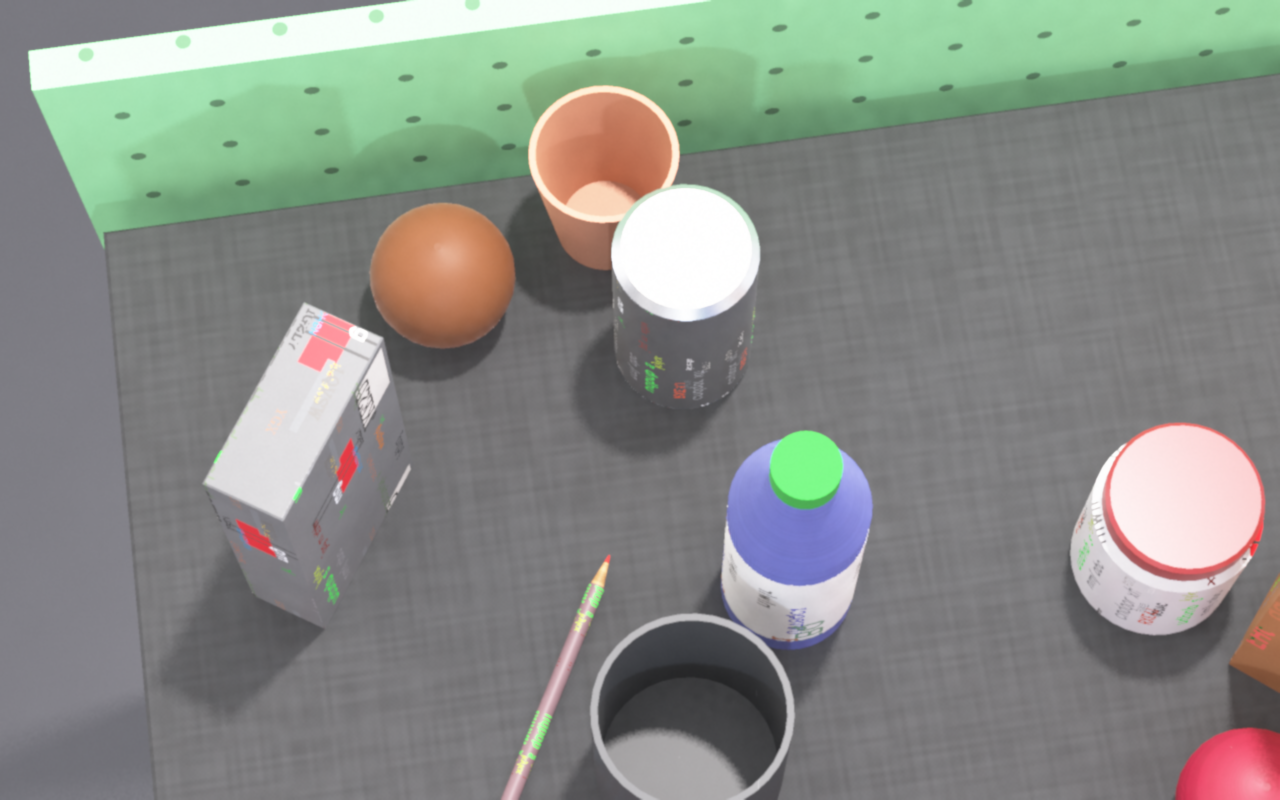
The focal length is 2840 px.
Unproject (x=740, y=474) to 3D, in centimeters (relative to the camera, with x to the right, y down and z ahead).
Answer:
(4.3, 3.2, 122.2)

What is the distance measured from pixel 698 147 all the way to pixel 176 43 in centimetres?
29.1

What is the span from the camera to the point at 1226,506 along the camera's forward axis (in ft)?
4.096

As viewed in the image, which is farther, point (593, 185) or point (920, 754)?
point (593, 185)

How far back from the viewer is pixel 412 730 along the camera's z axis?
1.312 metres

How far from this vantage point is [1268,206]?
1.403 meters

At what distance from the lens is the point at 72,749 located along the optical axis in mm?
2238

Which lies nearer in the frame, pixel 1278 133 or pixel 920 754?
pixel 920 754

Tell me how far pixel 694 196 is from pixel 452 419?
0.179 m

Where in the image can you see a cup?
[599,165]

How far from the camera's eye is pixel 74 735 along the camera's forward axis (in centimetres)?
224.1

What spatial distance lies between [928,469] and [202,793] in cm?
37.3

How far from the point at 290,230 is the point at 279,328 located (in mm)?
52

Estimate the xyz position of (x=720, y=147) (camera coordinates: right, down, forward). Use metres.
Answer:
(0.042, -0.130, 1.468)

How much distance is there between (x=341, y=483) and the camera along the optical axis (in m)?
1.240

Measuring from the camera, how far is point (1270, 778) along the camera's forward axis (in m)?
1.236

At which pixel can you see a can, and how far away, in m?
(684,295), 1.255 m

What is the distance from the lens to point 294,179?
142.9 centimetres

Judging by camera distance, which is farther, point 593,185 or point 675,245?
point 593,185
